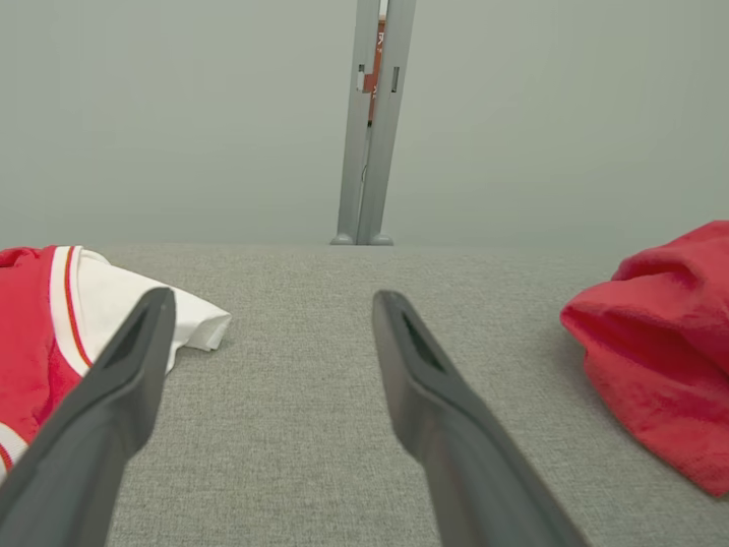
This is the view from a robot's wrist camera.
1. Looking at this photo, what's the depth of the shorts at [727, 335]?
27.3 cm from the camera.
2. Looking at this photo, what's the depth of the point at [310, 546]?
21.1 cm from the camera.
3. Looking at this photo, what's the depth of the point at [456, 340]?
35.3 cm from the camera.
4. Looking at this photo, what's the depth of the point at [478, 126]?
79.6 cm from the camera.
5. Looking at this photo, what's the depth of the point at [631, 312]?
29.6 cm from the camera.
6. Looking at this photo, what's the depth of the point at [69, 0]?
57.6 cm from the camera.
